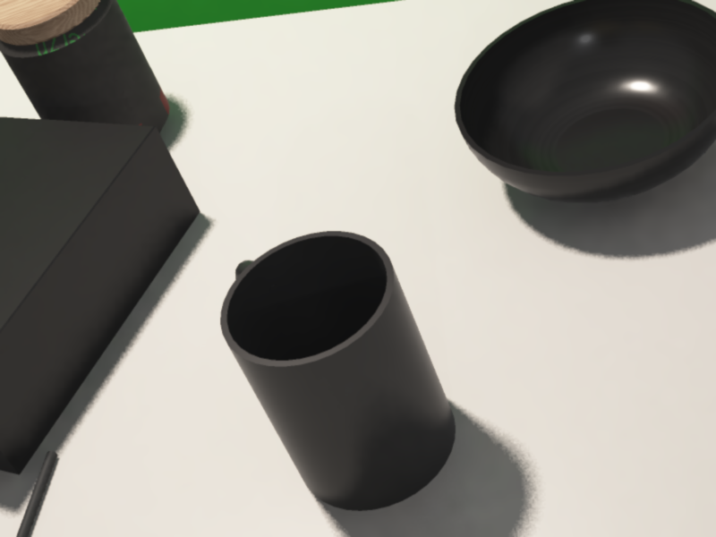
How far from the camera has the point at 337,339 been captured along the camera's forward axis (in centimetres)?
62.3

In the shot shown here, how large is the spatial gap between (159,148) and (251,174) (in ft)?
0.23

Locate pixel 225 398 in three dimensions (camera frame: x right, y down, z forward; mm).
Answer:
(-66, 65, 670)

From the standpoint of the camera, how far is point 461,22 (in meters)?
0.84

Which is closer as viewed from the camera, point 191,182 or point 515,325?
point 515,325

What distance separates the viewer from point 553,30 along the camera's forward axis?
740 millimetres

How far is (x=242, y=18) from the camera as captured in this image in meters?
1.17

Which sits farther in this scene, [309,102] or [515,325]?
[309,102]

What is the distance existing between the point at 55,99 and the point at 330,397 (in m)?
0.35

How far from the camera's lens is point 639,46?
0.73m

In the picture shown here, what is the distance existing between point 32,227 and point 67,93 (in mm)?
126

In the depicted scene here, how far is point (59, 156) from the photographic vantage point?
0.75 metres

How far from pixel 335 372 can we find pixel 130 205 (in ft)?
0.79

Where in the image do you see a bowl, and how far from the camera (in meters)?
(593,98), 0.740 meters

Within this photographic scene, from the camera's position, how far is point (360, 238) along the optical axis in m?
0.57

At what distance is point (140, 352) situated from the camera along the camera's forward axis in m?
0.71

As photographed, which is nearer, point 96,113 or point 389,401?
point 389,401

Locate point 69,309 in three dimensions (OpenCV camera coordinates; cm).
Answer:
(-15.0, 2.1, 69.5)
